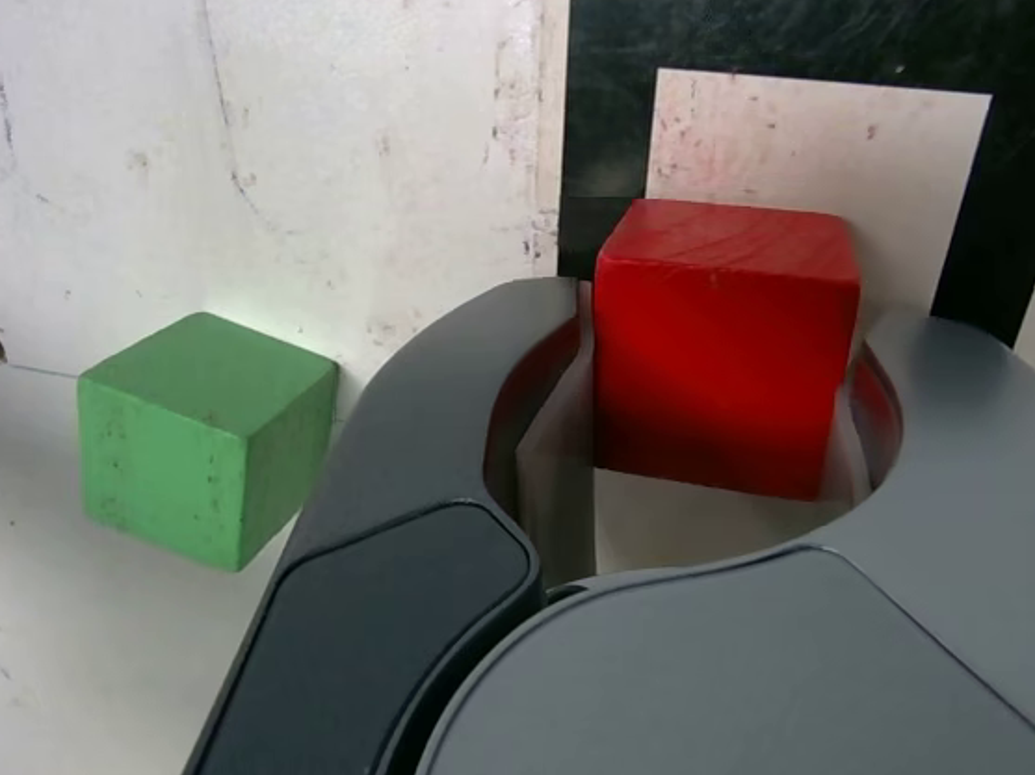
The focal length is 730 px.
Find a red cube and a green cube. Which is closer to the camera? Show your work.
Red cube: pixel (723, 303), depth ≈ 10.6 cm
Green cube: pixel (207, 419), depth ≈ 15.3 cm
Comparison: 10.6 < 15.3
Answer: red cube
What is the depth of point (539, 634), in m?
0.061
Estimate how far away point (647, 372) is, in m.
0.111
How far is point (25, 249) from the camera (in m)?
0.191
